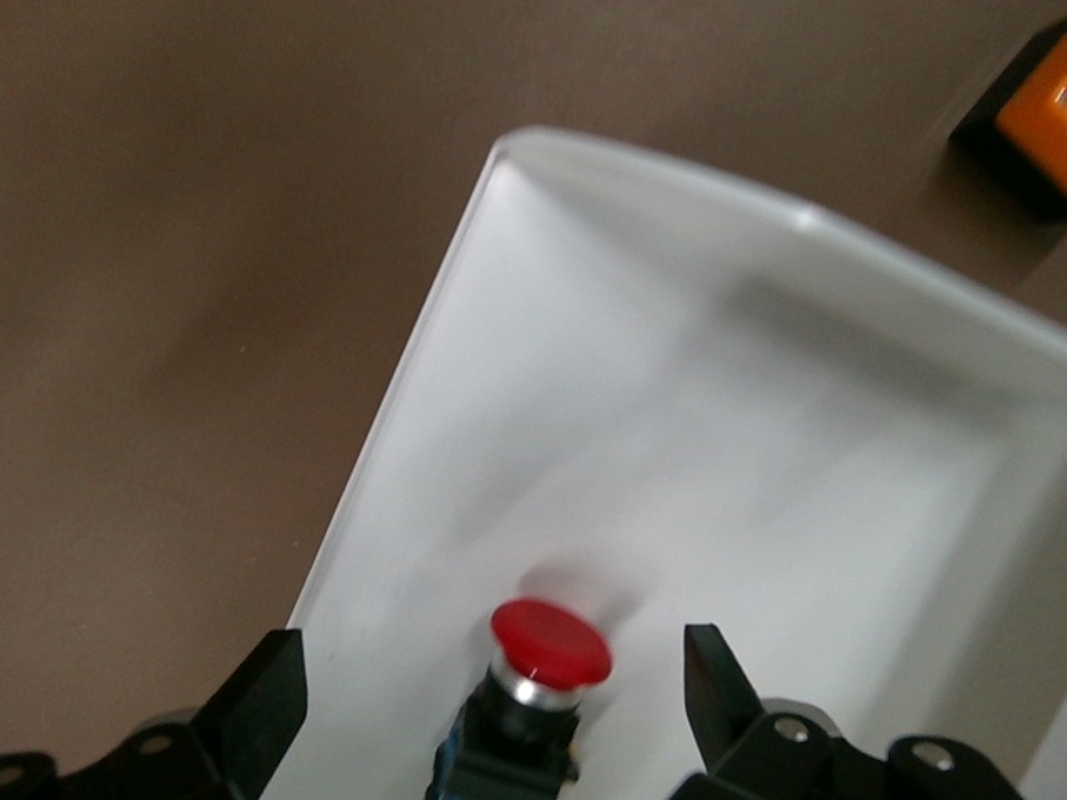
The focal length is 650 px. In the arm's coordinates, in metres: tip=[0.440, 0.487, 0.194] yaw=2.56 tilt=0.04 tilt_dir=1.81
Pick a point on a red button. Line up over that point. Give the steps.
Red button: pixel (554, 649)
Going straight down, the gripper lands at: (498, 562)
Gap right in the image: about 0.016 m
Gap up in the image: about -0.016 m
Image right, in the arm's axes = (cos(yaw), sin(yaw)) = (cos(2.56), sin(2.56)) = (-0.836, 0.549)
Image up, in the arm's axes = (-sin(yaw), cos(yaw)) = (-0.549, -0.836)
Move = gap right * image right + gap up * image up = 0.016 * (-0.836, 0.549) + (-0.016) * (-0.549, -0.836) = (-0.005, 0.022) m
Target = tip + move = (0.440, 0.487) + (-0.005, 0.022) = (0.435, 0.509) m
Distance to move = sqrt((-0.005)^2 + 0.022^2) = 0.023 m
Already lined up (within 0.02 m)? 0.023 >= 0.02, so no
